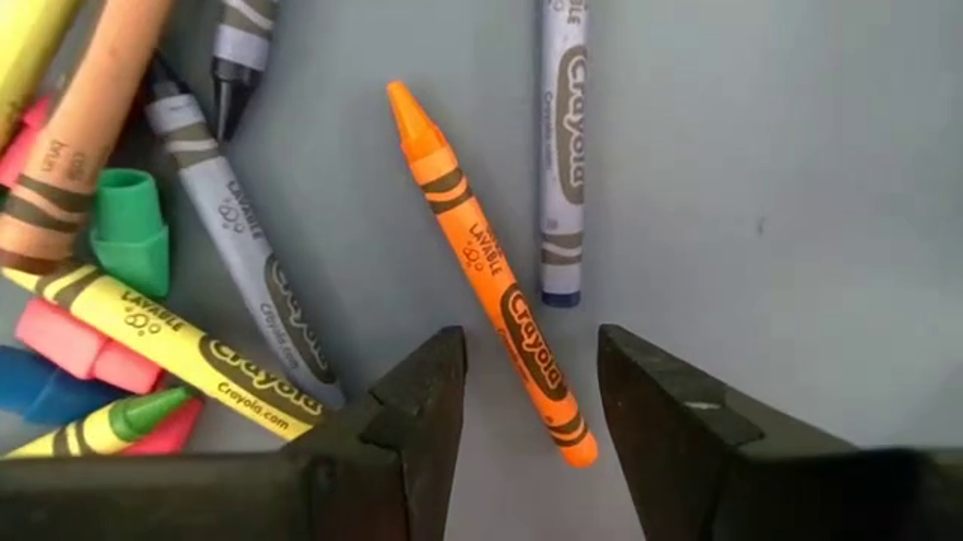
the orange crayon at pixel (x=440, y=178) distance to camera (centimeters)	9.0
